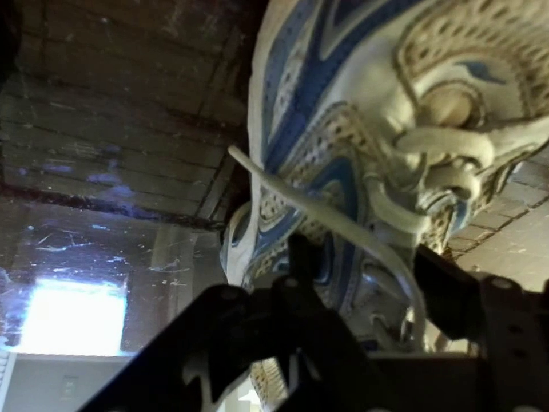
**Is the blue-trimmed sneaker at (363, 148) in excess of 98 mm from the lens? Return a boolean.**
True

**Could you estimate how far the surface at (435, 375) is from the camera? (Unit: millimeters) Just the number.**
89

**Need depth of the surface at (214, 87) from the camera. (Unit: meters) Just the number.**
0.167

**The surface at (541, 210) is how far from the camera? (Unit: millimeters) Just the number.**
259

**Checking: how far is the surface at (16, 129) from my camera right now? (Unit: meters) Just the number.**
0.178

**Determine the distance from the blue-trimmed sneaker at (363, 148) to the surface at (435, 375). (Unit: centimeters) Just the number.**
6.7

